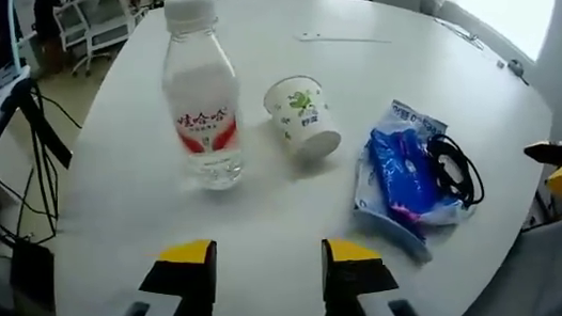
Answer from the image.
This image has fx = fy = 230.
width of the white paper cup (centimeters)? Tell me briefly. Looks like 5.7 cm.
How long is the white paper cup in reality (centimeters)? Answer in a sentence. I'd put the white paper cup at 9.6 cm.
